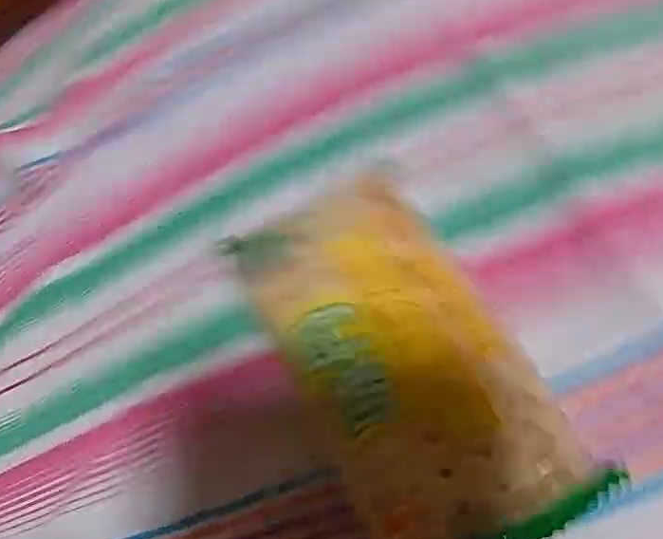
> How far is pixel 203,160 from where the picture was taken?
Somewhere near 0.199m.
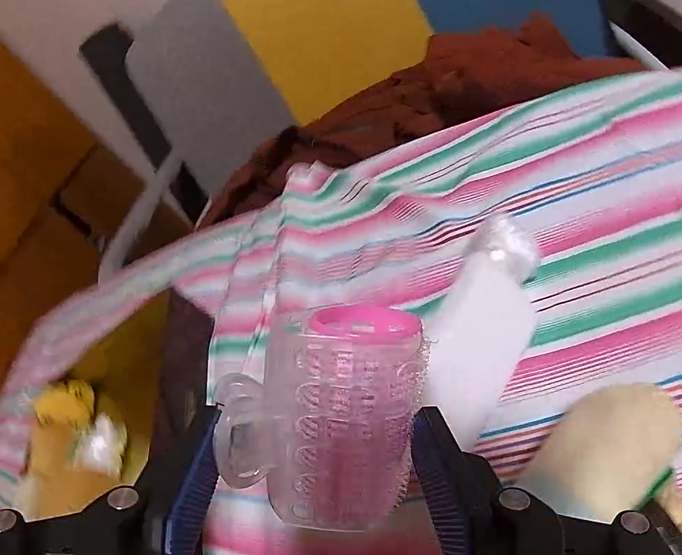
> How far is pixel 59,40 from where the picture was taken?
Somewhere near 1.089m.
